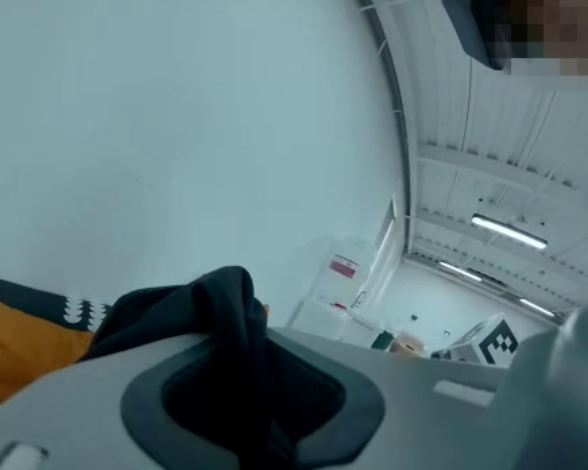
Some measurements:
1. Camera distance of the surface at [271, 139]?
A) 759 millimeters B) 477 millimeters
A) 759 millimeters
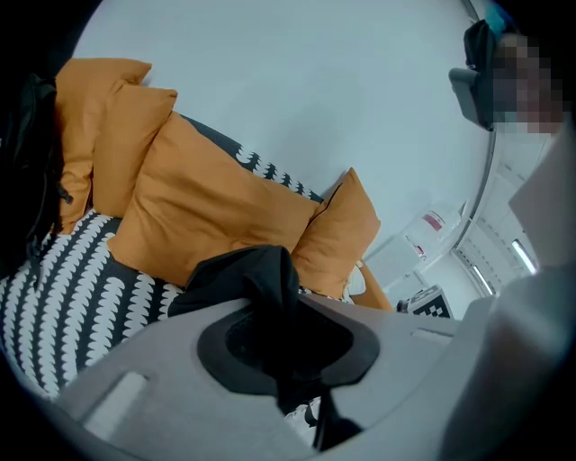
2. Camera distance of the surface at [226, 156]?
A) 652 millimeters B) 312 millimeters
B) 312 millimeters
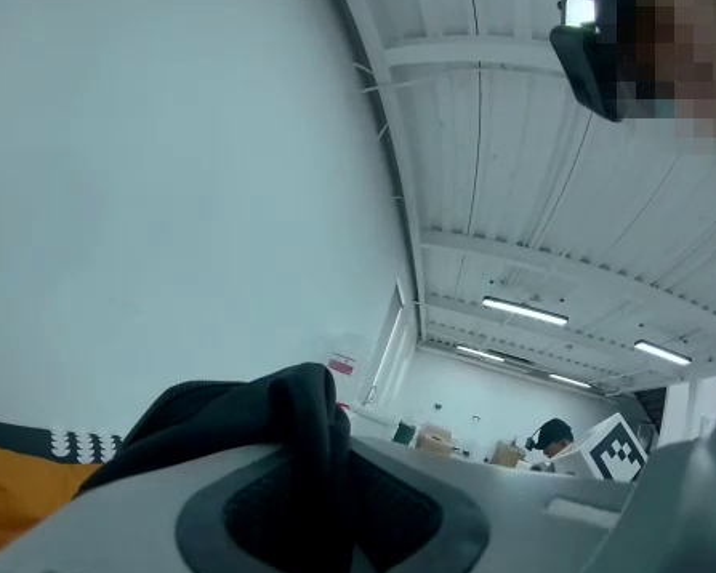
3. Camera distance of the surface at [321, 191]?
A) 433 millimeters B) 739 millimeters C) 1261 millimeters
C) 1261 millimeters
